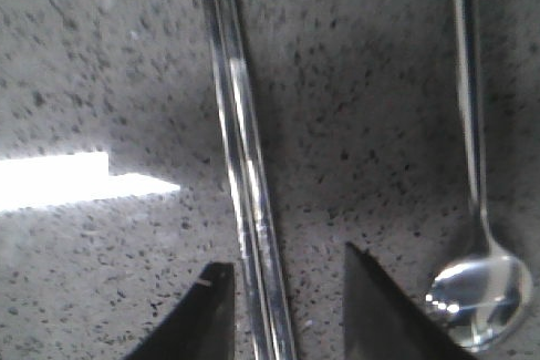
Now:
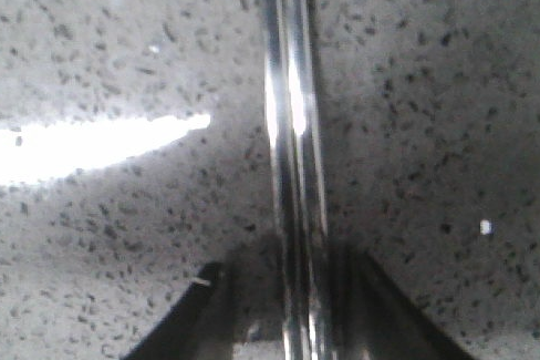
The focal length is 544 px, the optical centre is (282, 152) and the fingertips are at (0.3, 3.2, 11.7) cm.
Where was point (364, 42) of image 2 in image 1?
[278, 28]
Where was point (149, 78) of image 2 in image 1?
[131, 54]
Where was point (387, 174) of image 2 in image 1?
[301, 118]
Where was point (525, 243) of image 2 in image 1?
[401, 165]
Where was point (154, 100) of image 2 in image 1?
[134, 70]
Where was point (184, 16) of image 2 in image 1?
[154, 12]
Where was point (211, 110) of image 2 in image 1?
[175, 76]
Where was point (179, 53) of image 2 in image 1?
[151, 37]
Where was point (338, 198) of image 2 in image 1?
[267, 137]
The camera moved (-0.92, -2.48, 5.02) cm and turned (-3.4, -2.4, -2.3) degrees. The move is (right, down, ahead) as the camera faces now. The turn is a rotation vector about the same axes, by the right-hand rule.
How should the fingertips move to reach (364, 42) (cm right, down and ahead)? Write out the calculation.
Same point in image 1: (278, 28)
Lens distortion: small
Without the rotation = (278, 28) rotated by (3.4, 2.4, 2.3) degrees = (307, -6)
Shift in x = 307 - 364 = -57 px
Pixels from centre = 307 - 282 = 25 px
Depth = (focal length * move right - pixels from centre * move ahead) / shift = (544 * (-0.92) - 25 * 5.02) / (-57) = (-500.48 - 125.5) / (-57) = -625.98 / (-57) = 11.0 cm
Right of the camera = (x - centre x) * depth / focal length = (364 - 282) * 11.0 / 544 = 1.7 cm
Down from the camera = (y - centre y) * depth / focal length = (42 - 152) * 11.0 / 544 = -2.2 cm
From the fingertips = (right, down, depth) - fingertips = (1.7, -2.2, 11.0) - (0.3, 3.2, 11.7) = (1.4, -5.4, -0.7) cm
Would closing now pinch that exact spot? no
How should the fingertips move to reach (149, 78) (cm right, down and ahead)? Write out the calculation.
Same point in image 1: (131, 54)
Lens distortion: small
Without the rotation = (131, 54) rotated by (3.4, 2.4, 2.3) degrees = (158, 16)
Shift in y = 16 - 78 = -62 px
Pixels from centre = 16 - 152 = -136 px
Depth = (focal length * move down - pixels from centre * move ahead) / shift = (544 * (-2.48) - (-136) * 5.02) / (-62) = (-1349.12 - (-682.72)) / (-62) = -666.4 / (-62) = 10.7 cm
Right of the camera = (x - centre x) * depth / focal length = (149 - 282) * 10.7 / 544 = -2.6 cm
Down from the camera = (y - centre y) * depth / focal length = (78 - 152) * 10.7 / 544 = -1.5 cm
From the fingertips = (right, down, depth) - fingertips = (-2.6, -1.5, 10.7) - (0.3, 3.2, 11.7) = (-2.9, -4.7, -1.0) cm
Would closing now pinch that exact spot? no
